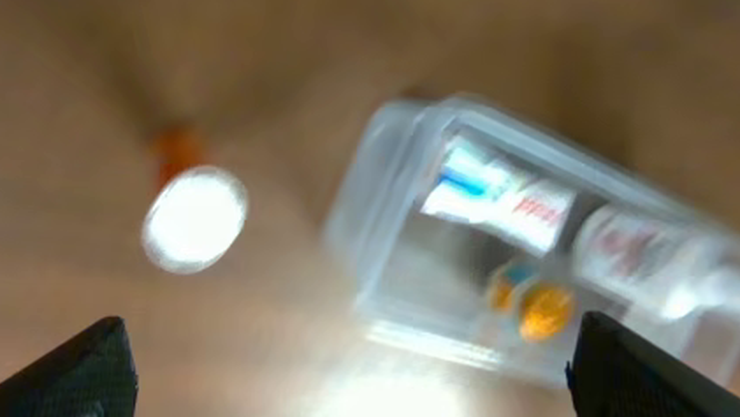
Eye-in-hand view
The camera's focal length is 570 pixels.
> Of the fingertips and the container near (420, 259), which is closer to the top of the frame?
The container near (420, 259)
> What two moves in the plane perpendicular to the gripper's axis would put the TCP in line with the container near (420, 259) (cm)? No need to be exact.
Right by 5 cm, then down by 19 cm
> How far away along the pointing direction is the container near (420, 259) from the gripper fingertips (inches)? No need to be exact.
11 in
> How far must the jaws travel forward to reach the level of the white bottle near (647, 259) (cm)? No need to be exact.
25 cm
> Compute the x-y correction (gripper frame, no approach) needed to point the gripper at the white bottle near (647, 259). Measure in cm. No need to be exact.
Right by 20 cm, then down by 18 cm
